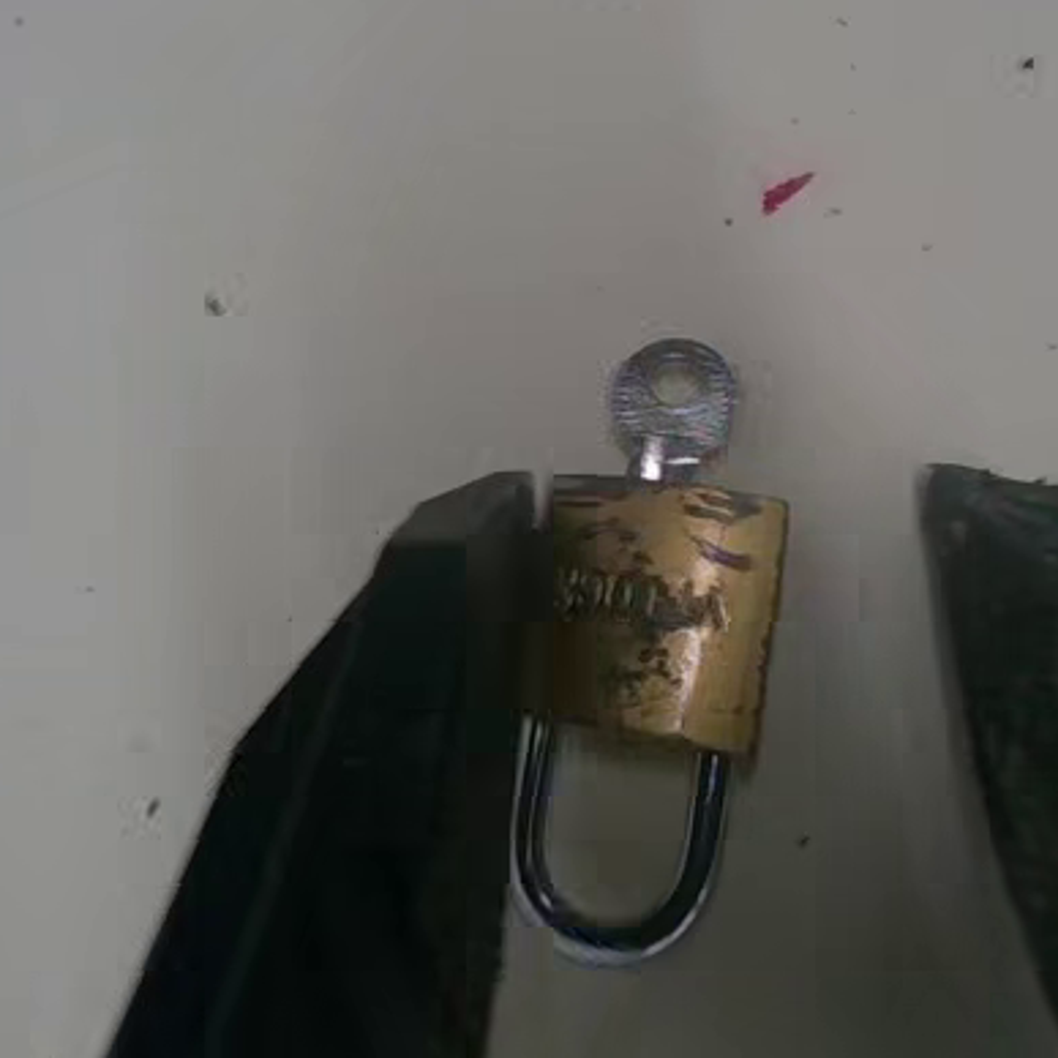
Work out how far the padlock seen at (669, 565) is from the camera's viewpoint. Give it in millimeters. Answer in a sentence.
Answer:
The padlock seen at (669, 565) appears at a camera distance of 93mm.
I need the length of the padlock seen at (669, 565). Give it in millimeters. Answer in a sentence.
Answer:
The longest measurement of the padlock seen at (669, 565) is around 58mm.
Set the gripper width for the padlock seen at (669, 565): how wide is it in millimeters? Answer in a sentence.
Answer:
To grasp the padlock seen at (669, 565), the gripper must open about 20mm.
